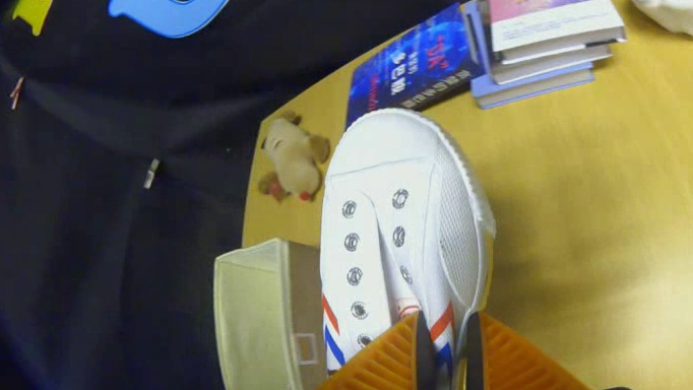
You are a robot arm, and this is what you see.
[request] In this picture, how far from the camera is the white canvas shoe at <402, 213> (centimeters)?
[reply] 14.7 cm
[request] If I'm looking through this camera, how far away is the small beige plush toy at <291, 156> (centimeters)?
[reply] 63.1 cm
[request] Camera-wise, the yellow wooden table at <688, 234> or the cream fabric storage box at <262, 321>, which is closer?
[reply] the yellow wooden table
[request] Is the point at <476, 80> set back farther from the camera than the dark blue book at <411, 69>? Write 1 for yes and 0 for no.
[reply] 0
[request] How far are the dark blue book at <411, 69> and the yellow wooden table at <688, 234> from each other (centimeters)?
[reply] 45.4 cm
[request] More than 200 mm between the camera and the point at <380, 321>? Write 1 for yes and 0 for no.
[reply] 0
